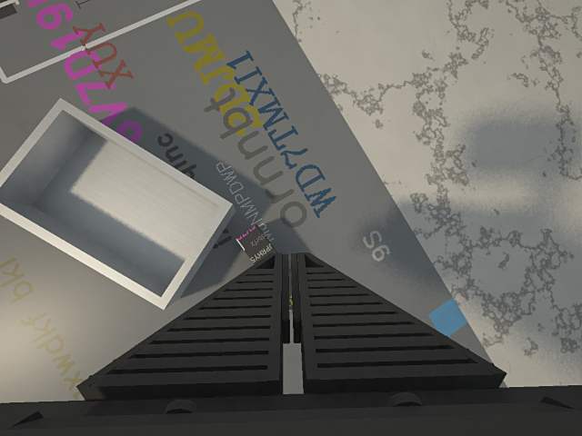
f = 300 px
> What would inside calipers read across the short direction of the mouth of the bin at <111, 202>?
~2.2 inches
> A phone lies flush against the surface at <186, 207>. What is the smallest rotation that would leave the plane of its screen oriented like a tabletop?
~0 deg
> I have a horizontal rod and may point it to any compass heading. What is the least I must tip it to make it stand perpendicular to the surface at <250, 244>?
~90 deg
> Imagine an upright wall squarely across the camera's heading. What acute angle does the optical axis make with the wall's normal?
~81 deg
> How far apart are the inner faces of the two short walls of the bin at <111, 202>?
~3.8 inches
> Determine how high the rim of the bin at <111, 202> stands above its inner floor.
~1.1 inches
